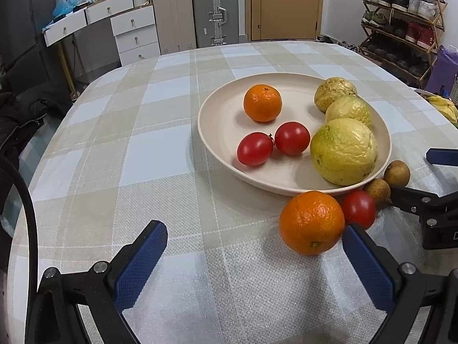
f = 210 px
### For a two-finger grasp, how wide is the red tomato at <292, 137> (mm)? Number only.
34

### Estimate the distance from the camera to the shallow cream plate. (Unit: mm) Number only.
261

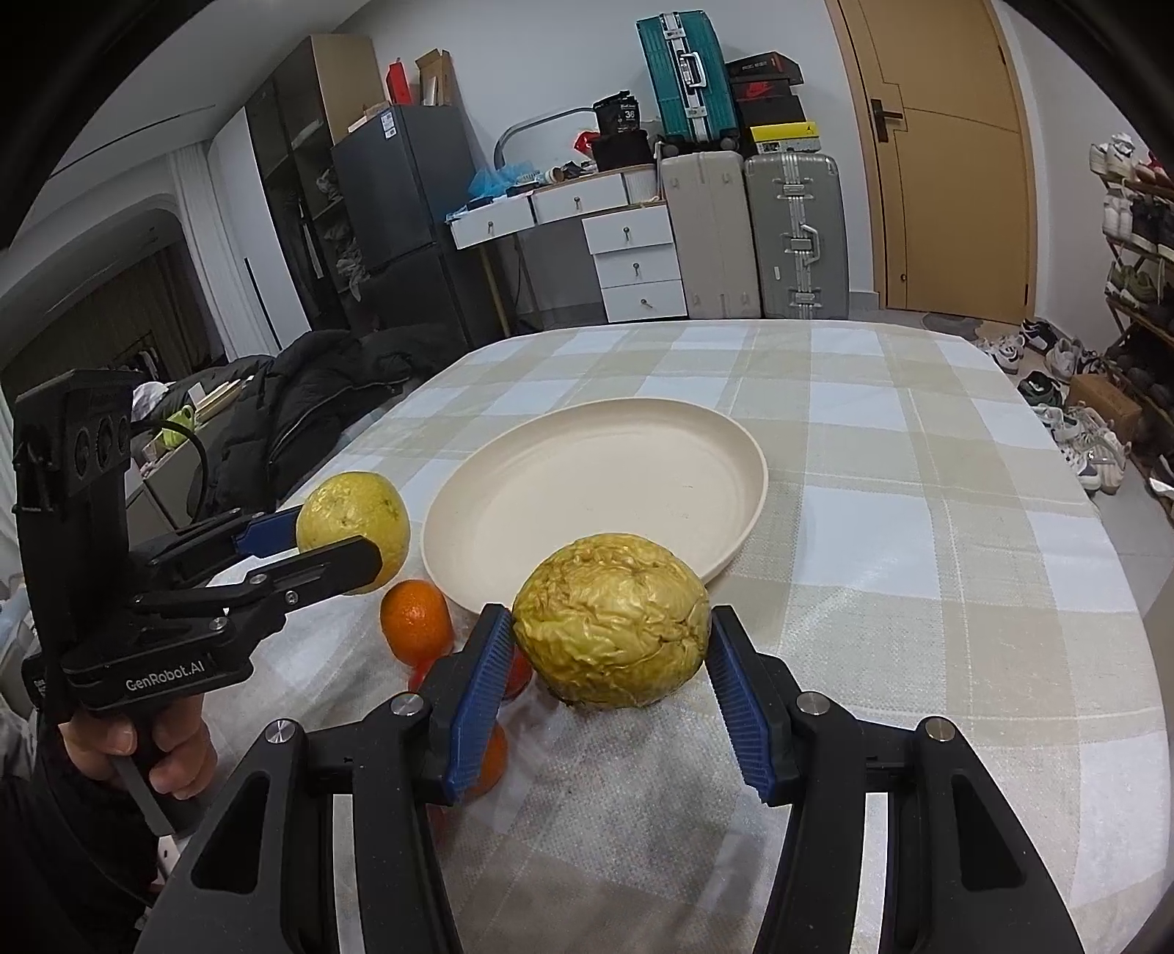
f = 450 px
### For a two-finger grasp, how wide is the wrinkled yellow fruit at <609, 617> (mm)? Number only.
44

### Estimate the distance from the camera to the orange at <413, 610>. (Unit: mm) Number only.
188

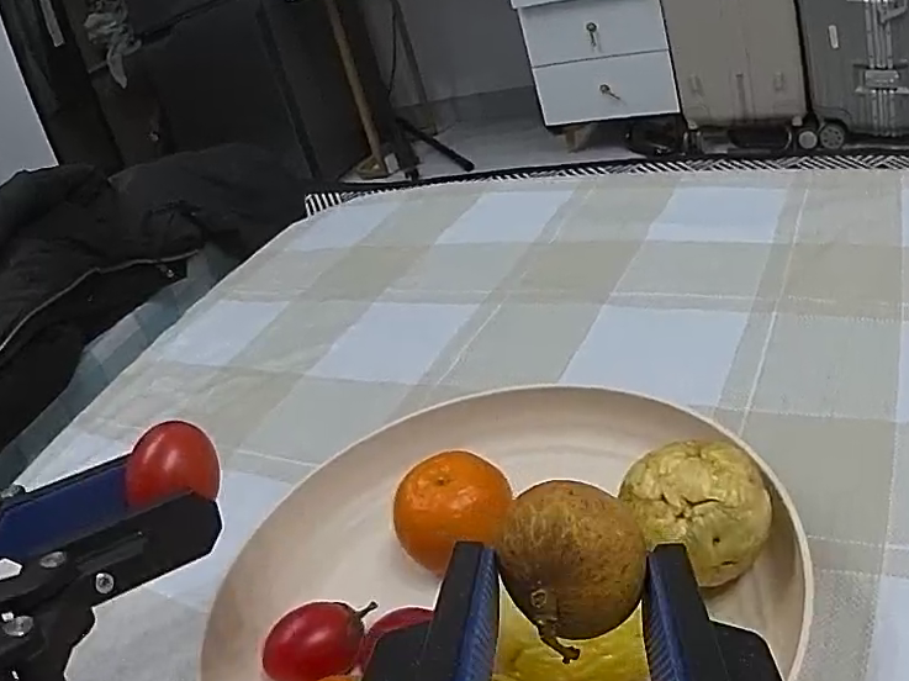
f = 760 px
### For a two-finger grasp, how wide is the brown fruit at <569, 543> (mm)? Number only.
24

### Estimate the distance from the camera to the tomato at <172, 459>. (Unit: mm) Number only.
200

